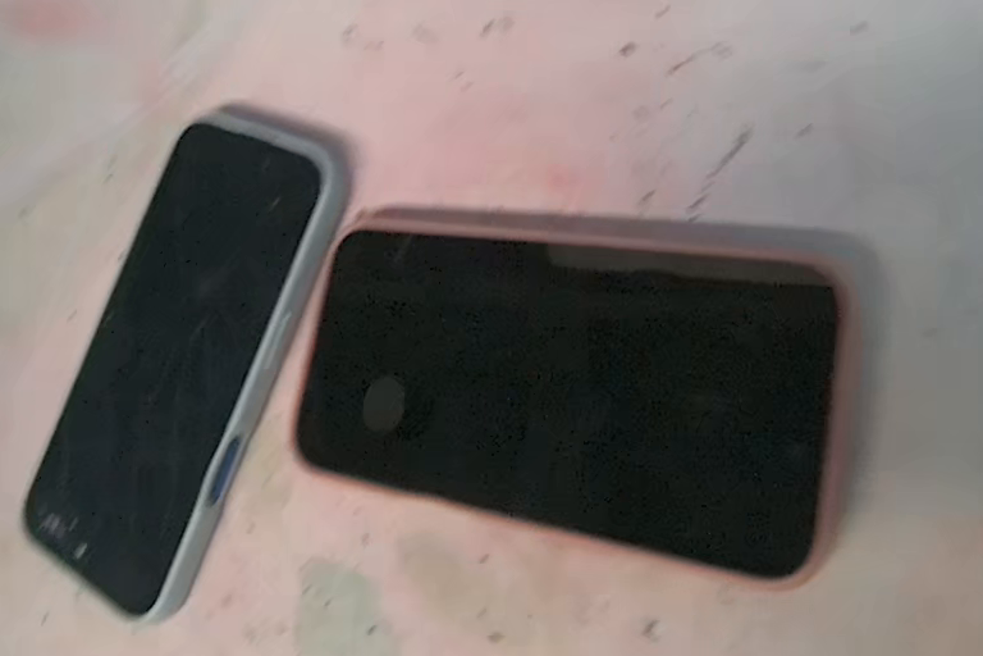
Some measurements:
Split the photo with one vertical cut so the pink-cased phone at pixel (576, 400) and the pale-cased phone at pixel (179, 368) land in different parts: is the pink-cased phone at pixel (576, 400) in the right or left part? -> Right
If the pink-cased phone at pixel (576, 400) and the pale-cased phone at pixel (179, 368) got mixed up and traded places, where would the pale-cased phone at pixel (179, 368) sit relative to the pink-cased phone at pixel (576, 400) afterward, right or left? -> Right
